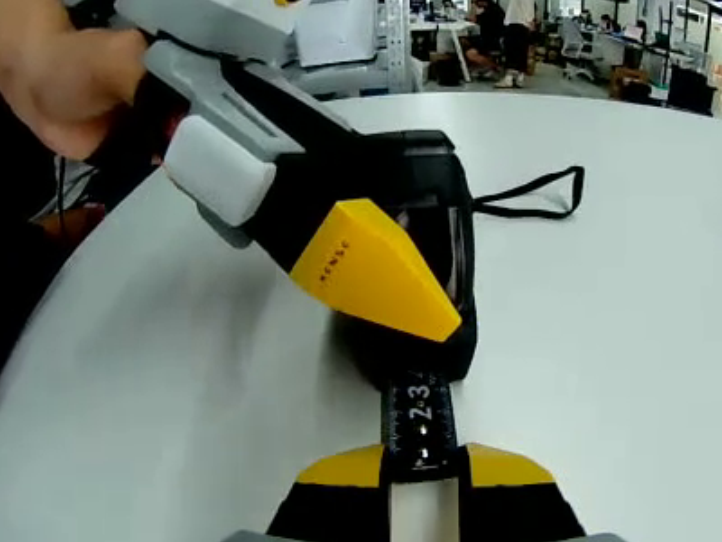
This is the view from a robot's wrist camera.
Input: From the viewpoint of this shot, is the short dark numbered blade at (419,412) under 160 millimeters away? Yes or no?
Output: Yes.
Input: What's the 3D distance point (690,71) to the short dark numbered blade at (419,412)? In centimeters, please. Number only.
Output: 486
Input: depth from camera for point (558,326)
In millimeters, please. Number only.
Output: 160
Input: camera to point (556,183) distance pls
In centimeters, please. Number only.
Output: 27
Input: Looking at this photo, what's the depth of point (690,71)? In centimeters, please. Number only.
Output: 259
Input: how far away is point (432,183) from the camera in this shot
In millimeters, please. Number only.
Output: 122
